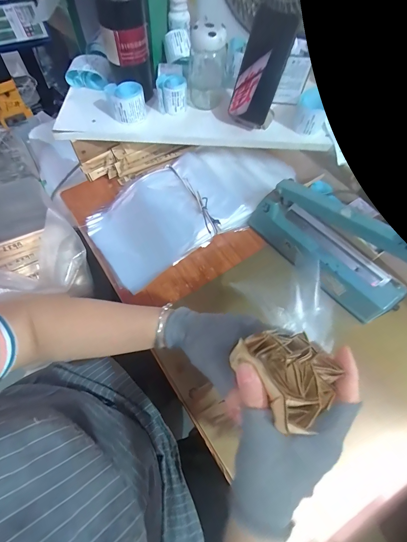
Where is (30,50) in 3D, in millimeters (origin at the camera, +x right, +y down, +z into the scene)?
(-741, -943, 1115)

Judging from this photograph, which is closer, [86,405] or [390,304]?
[86,405]

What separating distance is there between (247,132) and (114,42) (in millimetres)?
288

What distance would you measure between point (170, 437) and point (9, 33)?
4.889ft

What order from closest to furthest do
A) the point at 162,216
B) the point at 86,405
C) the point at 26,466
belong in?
the point at 26,466
the point at 86,405
the point at 162,216

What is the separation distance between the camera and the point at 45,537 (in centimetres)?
16.6

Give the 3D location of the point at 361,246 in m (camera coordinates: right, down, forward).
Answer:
(0.296, -0.046, 0.499)

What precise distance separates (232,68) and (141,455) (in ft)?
2.578

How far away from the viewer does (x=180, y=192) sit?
1.795ft

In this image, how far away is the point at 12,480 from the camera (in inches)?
6.65

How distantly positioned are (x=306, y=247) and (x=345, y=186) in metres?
0.175

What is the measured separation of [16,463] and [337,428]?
232mm

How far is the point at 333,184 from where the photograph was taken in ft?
1.869

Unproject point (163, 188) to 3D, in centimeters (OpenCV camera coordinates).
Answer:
(-8.4, -17.2, 54.4)

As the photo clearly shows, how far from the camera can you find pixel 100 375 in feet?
1.448

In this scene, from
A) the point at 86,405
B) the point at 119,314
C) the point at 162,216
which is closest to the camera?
the point at 119,314

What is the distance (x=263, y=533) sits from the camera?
19.3 centimetres

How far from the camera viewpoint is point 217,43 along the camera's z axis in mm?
467

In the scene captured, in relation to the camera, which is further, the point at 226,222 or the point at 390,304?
the point at 226,222

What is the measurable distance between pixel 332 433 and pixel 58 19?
1.624 metres

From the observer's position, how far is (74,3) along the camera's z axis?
513mm

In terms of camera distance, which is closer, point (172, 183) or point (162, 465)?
point (162, 465)

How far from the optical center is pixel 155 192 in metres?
0.543
